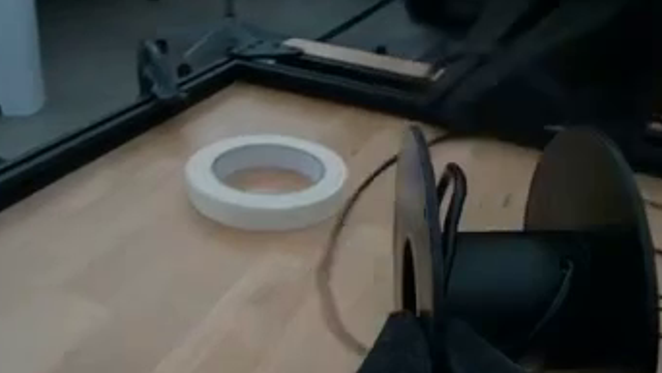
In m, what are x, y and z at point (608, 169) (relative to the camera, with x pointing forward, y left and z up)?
(0.123, -0.056, 0.004)

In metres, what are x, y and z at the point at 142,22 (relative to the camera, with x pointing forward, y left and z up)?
(3.676, 1.044, 0.912)

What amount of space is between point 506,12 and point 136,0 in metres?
4.149

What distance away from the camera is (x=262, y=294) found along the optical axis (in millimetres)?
360

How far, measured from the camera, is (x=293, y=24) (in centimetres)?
347.4

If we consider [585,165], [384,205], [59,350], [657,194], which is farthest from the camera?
[657,194]

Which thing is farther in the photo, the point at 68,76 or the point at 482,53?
the point at 68,76

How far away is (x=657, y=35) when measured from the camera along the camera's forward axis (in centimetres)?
19.3

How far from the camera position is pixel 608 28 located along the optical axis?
0.637 ft

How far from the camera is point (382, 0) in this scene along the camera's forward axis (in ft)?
13.104

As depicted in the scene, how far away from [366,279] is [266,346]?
0.273 feet

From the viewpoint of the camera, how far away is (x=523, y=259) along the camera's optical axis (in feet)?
0.411

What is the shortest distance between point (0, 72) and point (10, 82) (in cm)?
4.5

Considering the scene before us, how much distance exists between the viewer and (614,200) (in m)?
0.119

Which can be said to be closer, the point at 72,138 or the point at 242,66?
the point at 72,138

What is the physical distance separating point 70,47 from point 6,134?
1.018 m

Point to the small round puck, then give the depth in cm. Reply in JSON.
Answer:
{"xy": [539, 298], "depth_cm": 12.1}

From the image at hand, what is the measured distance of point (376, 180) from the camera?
1.619ft
